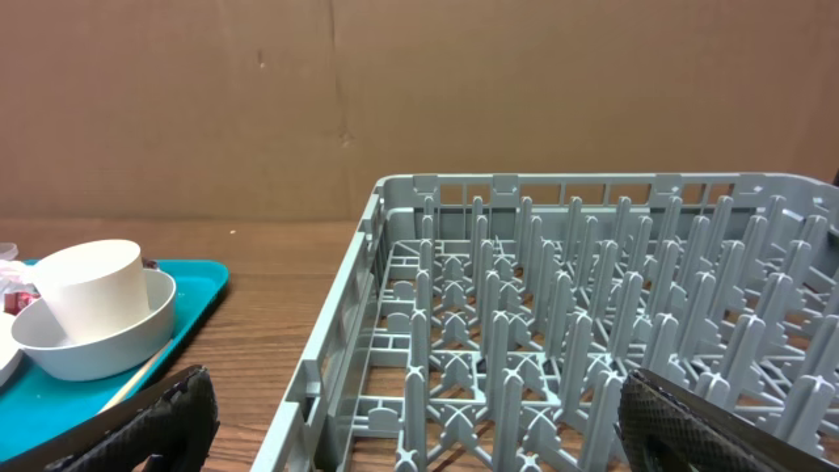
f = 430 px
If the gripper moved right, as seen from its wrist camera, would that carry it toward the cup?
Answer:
no
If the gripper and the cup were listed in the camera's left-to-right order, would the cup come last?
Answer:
no
